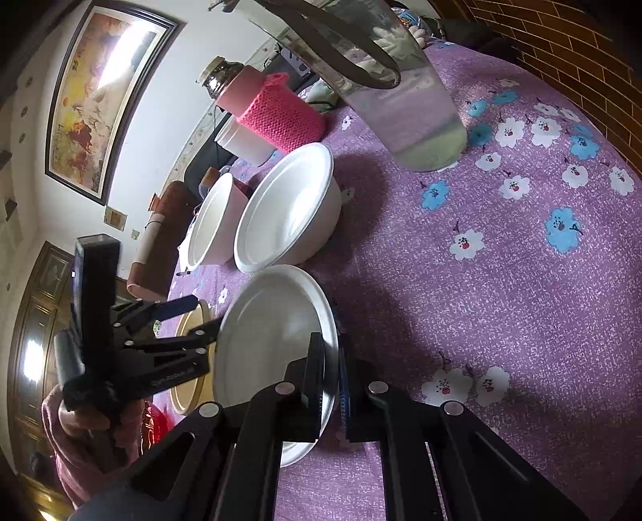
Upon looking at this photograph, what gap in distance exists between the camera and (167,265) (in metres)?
1.379

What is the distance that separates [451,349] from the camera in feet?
0.355

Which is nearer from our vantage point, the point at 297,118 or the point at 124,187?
the point at 297,118

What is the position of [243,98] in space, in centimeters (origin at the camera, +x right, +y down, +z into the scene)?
(-9.8, -20.8, 22.1)

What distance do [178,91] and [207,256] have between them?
165.9cm

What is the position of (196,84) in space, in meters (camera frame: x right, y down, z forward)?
(-0.842, -1.238, 1.058)

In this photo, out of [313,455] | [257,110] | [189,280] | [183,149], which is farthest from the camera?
[183,149]

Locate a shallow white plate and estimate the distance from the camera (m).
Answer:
[273, 341], 0.181 m

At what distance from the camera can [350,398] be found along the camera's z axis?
0.252ft

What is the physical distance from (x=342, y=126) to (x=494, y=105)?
186mm

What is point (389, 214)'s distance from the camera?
0.544 feet

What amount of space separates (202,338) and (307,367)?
0.390ft

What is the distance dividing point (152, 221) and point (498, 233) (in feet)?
6.226

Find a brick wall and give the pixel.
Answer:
[561, 51]

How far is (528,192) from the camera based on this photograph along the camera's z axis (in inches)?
3.86

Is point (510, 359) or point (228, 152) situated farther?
point (228, 152)

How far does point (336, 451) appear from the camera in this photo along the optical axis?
12.8 centimetres

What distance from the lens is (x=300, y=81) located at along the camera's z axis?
3.293 ft

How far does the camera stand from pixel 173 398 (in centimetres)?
23.6
